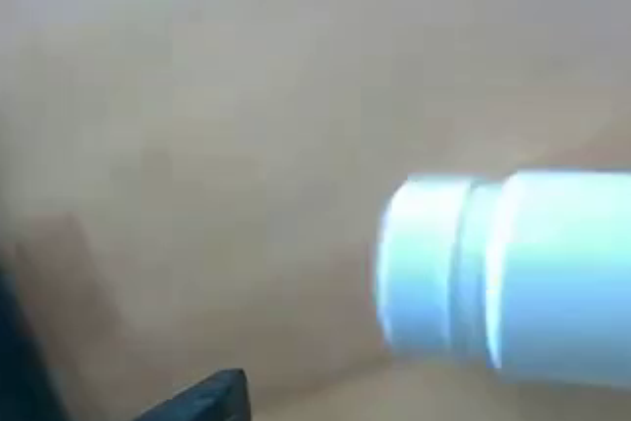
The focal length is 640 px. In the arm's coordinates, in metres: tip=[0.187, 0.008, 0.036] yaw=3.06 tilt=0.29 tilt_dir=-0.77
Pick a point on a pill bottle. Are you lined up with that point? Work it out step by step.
Pill bottle: pixel (598, 282)
Going straight down, the gripper lands at: (468, 371)
Offset right in the image ≈ 0.024 m
Offset up in the image ≈ 0.019 m
Image right, in the arm's axes = (cos(yaw), sin(yaw)) = (cos(3.06), sin(3.06)) = (-0.997, 0.082)
Image up, in the arm's axes = (-sin(yaw), cos(yaw)) = (-0.082, -0.997)
Move = offset right · image right + offset up · image up = 0.024 · (-0.997, 0.082) + 0.019 · (-0.082, -0.997) = (-0.025, -0.017) m
Goal = tip + move = (0.187, 0.008) + (-0.025, -0.017) = (0.162, -0.009) m
Distance to move = √((-0.025)² + (-0.017)²) = 0.030 m
Lined up (within 0.02 m)? 0.030 ≥ 0.02, so no
